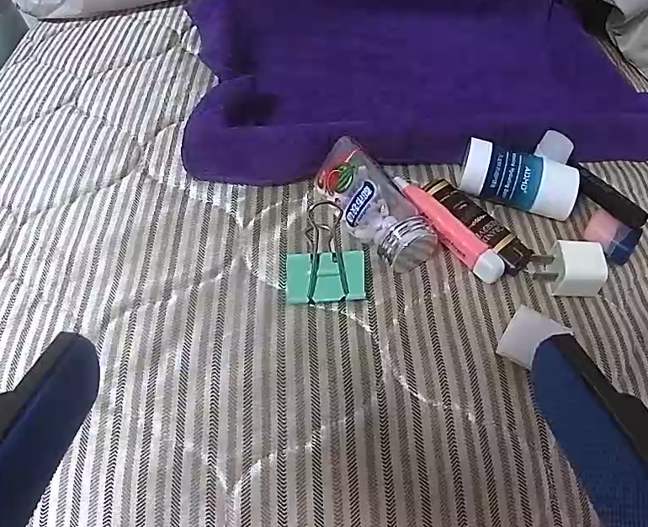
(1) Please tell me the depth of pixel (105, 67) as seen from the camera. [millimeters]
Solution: 395 millimeters.
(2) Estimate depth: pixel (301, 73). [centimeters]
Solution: 38.6 centimeters.
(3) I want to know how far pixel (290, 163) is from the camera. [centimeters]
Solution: 30.9 centimeters.
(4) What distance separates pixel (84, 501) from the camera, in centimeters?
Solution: 20.7 centimeters.
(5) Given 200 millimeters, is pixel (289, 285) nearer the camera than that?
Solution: Nope.
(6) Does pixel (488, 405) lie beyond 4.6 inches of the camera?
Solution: Yep.
